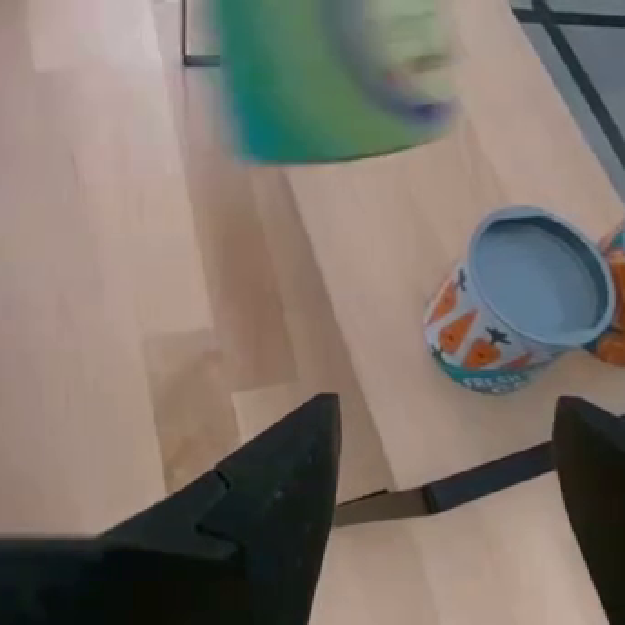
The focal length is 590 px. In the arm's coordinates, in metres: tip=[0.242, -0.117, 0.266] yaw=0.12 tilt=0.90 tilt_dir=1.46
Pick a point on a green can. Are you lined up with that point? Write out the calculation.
Green can: at (335, 66)
Where the gripper would land if lowered straight down: (279, 577)
Error right in the picture: about -0.027 m (as if seen from straight overhead; perspective puts the point's pixel right of the landing spot)
Error up in the picture: about 0.082 m
Picture right, in the arm's axes = (cos(yaw), sin(yaw)) = (cos(0.12), sin(0.12)) = (0.993, 0.120)
Picture up, in the arm's axes = (-sin(yaw), cos(yaw)) = (-0.120, 0.993)
Move = error right * picture right + error up * picture up = -0.027 * (0.993, 0.120) + 0.082 * (-0.120, 0.993) = (-0.037, 0.078) m
Goal = tip + move = (0.242, -0.117) + (-0.037, 0.078) = (0.205, -0.039) m
Length of the move = sqrt((-0.037)^2 + 0.078^2) = 0.086 m
Lined up (within 0.02 m)? 0.086 >= 0.02, so no
